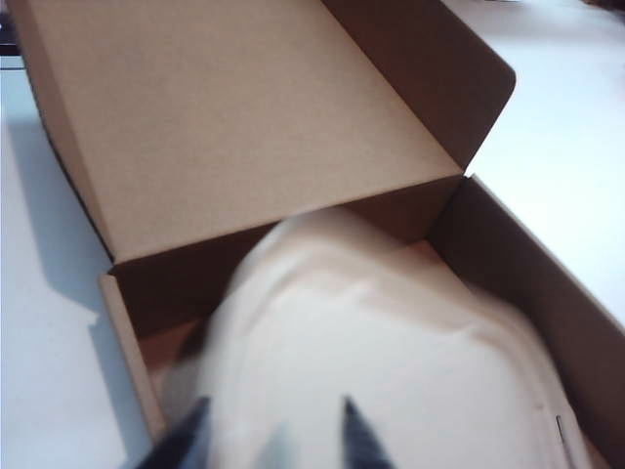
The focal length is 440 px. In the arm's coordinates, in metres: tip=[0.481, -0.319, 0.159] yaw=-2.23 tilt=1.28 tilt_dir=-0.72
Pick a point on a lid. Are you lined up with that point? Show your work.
Lid: at (205, 119)
Going straight down, the gripper lands: below the picture
Offset right in the picture ≈ -0.045 m
Offset up in the picture ≈ 0.161 m
Picture right, in the arm's axes = (cos(yaw), sin(yaw)) = (cos(-2.23), sin(-2.23)) = (-0.612, -0.790)
Picture up, in the arm's axes = (-sin(yaw), cos(yaw)) = (0.790, -0.612)
Move = offset right × picture right + offset up × picture up = -0.045 × (-0.612, -0.790) + 0.161 × (0.790, -0.612) = (0.155, -0.063) m
New position = tip + move = (0.481, -0.319) + (0.155, -0.063) = (0.636, -0.382) m
Length of the move = √(0.155² + (-0.063)²) = 0.167 m
Lined up (within 0.02 m)? 0.167 ≥ 0.02, so no
